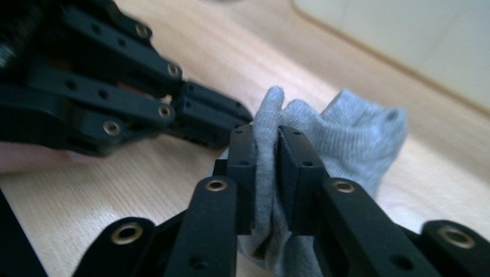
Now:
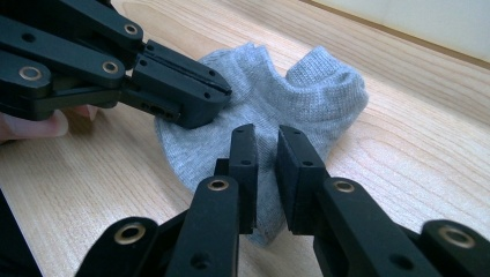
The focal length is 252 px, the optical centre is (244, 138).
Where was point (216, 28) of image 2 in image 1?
[242, 58]
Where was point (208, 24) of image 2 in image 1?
[233, 53]
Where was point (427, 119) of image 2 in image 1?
[457, 187]
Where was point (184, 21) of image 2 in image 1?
[206, 46]
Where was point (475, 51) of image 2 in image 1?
out of view
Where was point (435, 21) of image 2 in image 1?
[472, 82]
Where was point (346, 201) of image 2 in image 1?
on the gripper
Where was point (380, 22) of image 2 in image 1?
[413, 70]
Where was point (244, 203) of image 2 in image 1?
on the gripper
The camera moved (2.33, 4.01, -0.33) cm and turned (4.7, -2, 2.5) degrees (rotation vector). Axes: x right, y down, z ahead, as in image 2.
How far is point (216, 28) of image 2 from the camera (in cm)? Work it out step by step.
Same point in image 1: (242, 58)
Lens distortion: small
Without the rotation = (242, 58) rotated by (-4.7, 2, -2.5) degrees = (248, 80)
Disparity in y = 80 − 28 = 52 px
Pixels from centre = 80 − 138 = -58 px
Depth = (focal length × move down − pixels from centre × move ahead) / disparity = (252 × 4.01 − (-58) × (-0.33)) / 52 = (1010.52 − 19.14) / 52 = 991.38 / 52 = 19.1 cm
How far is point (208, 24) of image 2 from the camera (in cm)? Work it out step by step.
Same point in image 1: (233, 53)
Lens distortion: small
Without the rotation = (233, 53) rotated by (-4.7, 2, -2.5) degrees = (239, 76)
Disparity in y = 76 − 24 = 52 px
Pixels from centre = 76 − 138 = -62 px
Depth = (focal length × move down − pixels from centre × move ahead) / disparity = (252 × 4.01 − (-62) × (-0.33)) / 52 = (1010.52 − 20.46) / 52 = 990.06 / 52 = 19.0 cm
